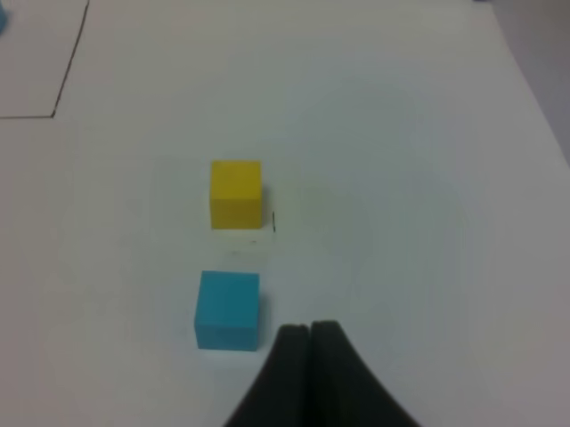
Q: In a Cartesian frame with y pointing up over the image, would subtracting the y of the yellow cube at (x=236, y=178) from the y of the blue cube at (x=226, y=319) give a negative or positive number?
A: negative
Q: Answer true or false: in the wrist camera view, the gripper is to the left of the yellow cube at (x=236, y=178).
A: false
